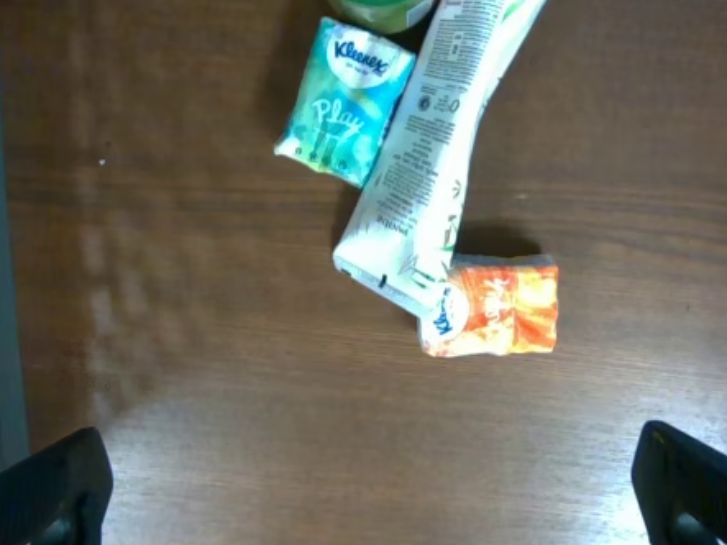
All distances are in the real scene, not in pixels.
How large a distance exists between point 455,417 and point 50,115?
1.001 ft

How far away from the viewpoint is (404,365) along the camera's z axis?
328 millimetres

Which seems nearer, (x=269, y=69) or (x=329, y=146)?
(x=329, y=146)

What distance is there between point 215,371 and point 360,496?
12.4 centimetres

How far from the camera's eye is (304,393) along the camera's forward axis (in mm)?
337

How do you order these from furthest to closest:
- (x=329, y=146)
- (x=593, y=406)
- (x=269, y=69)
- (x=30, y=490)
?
(x=593, y=406)
(x=269, y=69)
(x=329, y=146)
(x=30, y=490)

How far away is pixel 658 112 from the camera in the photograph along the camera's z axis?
0.28 m

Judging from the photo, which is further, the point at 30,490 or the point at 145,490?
the point at 145,490

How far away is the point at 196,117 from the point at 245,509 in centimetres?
25.4

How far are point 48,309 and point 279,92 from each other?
202mm

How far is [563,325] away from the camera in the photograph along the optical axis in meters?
0.31

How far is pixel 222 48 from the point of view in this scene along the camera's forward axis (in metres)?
0.30

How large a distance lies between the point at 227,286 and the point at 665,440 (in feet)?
0.91

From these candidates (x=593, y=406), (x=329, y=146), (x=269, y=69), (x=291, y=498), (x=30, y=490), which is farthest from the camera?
(x=291, y=498)

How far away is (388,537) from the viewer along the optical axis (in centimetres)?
35.2

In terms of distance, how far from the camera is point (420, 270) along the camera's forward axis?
0.27 metres

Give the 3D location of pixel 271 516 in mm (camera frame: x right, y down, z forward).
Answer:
(-61, 163, 357)

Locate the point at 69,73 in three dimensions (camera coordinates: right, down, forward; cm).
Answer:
(-17.1, -11.6, 31.1)

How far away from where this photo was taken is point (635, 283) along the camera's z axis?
0.998 ft

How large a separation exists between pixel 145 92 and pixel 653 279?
1.030 ft

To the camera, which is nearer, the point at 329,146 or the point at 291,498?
the point at 329,146

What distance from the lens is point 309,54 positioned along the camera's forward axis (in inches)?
11.67

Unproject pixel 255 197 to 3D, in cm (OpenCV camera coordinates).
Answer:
(-6.4, -4.4, 31.6)
